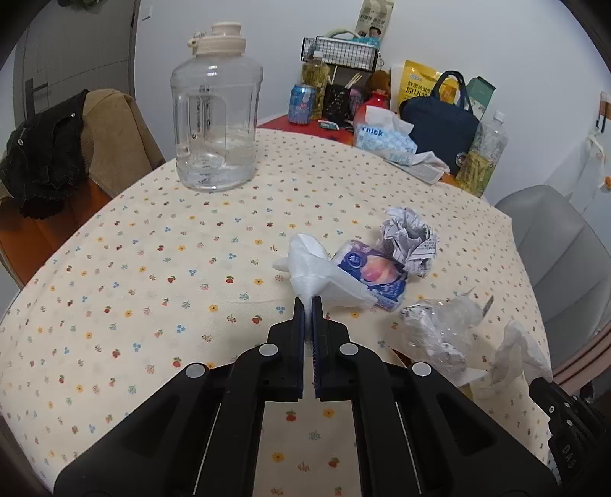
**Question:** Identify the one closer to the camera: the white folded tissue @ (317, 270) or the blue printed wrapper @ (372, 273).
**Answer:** The white folded tissue

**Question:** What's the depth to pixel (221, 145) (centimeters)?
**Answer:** 26.5 cm

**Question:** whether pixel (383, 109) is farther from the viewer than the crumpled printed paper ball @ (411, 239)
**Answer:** Yes

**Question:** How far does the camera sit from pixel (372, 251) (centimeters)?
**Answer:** 22.8 cm

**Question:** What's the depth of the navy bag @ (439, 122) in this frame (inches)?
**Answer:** 18.7 in

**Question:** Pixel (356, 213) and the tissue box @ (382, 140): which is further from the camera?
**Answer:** The tissue box @ (382, 140)

